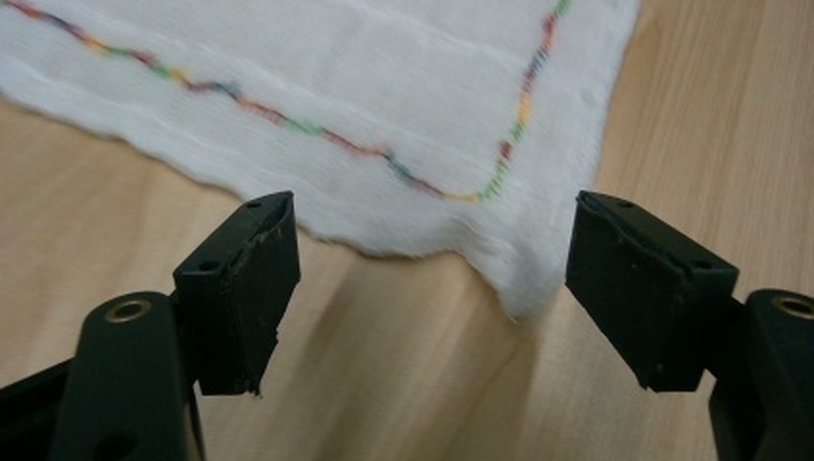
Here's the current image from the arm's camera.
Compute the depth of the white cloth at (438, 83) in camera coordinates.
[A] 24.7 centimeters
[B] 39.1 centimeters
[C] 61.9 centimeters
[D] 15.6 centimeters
D
